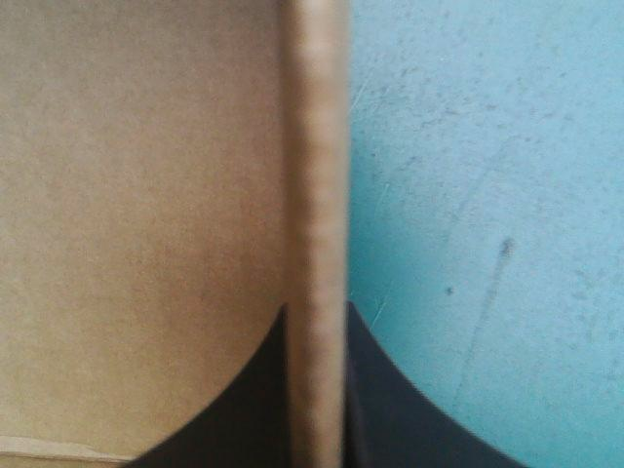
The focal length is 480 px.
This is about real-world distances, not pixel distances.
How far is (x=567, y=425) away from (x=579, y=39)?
20.4 cm

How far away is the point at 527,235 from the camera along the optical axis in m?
0.259

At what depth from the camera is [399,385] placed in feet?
0.271

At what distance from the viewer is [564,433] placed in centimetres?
25.9

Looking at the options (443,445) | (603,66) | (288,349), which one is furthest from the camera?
(603,66)

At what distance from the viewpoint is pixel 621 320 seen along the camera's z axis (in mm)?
254

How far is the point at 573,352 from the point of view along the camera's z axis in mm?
258

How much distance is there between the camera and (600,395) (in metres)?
0.256

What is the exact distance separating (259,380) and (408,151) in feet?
0.668

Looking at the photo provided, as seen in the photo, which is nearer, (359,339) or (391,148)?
(359,339)

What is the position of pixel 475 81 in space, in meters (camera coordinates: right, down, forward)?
(0.088, -0.070, 0.261)

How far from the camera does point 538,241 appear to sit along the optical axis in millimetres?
259

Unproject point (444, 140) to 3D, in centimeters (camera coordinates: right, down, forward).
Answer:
(7.3, -3.9, 26.4)

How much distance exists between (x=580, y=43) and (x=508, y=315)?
148 millimetres

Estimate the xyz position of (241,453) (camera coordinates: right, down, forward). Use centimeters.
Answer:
(-0.9, 3.1, 6.1)

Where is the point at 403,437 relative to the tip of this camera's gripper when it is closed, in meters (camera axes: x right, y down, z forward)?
(0.011, -0.001, -0.056)

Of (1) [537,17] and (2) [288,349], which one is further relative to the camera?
(1) [537,17]

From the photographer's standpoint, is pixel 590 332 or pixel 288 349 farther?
pixel 590 332

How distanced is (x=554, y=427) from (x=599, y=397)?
0.028 metres

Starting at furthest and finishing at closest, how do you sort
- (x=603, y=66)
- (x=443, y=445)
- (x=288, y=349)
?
(x=603, y=66)
(x=288, y=349)
(x=443, y=445)

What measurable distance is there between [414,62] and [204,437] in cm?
23.9

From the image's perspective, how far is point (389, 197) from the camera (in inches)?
10.58

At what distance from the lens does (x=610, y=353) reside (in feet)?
0.837

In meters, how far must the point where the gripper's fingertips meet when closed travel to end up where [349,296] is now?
0.153

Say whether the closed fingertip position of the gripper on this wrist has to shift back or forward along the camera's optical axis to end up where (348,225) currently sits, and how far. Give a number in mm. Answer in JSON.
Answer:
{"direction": "forward", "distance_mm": 150}

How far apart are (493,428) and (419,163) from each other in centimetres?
15.0

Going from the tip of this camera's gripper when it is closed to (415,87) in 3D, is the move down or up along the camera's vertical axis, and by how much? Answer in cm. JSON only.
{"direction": "up", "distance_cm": 10.0}
